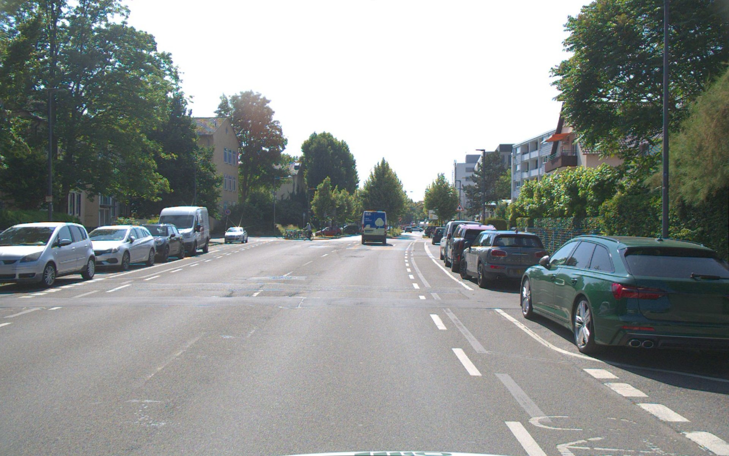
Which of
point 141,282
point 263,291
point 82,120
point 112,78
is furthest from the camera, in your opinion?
point 82,120

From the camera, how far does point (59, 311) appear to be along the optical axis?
414 inches

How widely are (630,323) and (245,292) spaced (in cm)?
865

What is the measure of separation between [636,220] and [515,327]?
33.2ft

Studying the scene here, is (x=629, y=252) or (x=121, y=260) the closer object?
(x=629, y=252)

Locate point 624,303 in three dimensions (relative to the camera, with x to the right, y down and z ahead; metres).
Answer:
(2.88, 0.86, 6.95)

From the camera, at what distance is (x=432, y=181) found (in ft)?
261

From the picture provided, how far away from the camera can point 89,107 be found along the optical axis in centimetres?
3486

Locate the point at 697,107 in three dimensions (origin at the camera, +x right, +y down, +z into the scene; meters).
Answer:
(5.72, -1.95, 10.73)

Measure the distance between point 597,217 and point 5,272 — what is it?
18.3m

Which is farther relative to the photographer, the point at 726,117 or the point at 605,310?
the point at 726,117

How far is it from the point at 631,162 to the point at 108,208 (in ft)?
129

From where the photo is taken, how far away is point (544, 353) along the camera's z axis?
732 centimetres

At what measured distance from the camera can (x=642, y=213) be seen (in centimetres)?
1720

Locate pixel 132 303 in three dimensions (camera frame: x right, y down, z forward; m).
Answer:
(-4.48, 1.41, 11.54)

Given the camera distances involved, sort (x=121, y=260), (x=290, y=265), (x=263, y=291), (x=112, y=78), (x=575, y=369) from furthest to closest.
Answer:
(x=112, y=78) > (x=290, y=265) > (x=121, y=260) > (x=263, y=291) > (x=575, y=369)

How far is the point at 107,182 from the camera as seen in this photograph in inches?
1316

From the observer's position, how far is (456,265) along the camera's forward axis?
21384mm

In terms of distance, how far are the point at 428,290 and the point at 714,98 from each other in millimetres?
6712

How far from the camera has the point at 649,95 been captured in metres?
20.5

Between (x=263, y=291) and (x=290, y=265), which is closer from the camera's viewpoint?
(x=263, y=291)

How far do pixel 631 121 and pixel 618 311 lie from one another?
41.9 feet

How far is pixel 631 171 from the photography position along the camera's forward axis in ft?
74.8
